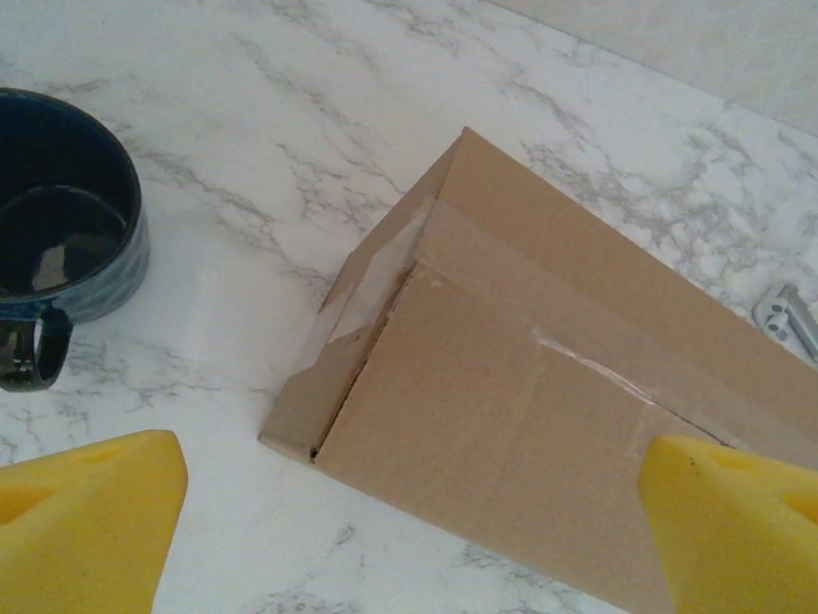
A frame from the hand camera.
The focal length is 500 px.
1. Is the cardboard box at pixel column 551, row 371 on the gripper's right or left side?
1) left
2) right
2
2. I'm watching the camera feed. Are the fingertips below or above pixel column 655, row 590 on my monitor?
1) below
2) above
2
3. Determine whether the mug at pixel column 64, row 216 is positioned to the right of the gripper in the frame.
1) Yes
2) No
2
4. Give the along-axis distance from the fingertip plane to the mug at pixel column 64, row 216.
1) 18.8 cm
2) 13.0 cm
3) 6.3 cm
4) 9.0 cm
1
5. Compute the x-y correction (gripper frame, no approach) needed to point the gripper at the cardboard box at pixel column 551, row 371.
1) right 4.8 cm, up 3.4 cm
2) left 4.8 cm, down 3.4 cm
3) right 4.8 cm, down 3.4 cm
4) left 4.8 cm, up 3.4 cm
3
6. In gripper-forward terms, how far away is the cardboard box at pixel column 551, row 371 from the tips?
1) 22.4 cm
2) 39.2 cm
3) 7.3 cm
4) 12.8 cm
3
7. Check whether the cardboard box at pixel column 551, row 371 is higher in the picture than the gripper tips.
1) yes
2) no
1
